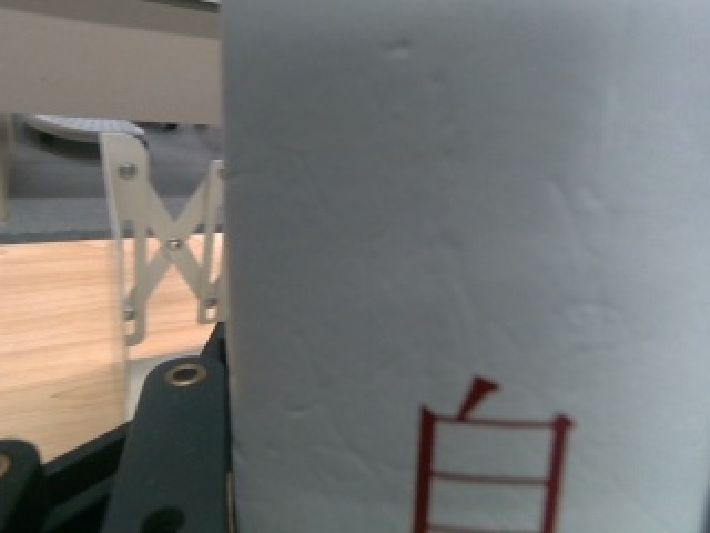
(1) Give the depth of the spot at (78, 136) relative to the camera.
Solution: 1.580 meters
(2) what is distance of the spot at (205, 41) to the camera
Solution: 1.265 meters
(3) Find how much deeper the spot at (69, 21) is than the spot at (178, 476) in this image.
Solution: 1.029 meters
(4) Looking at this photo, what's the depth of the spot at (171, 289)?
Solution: 0.414 meters
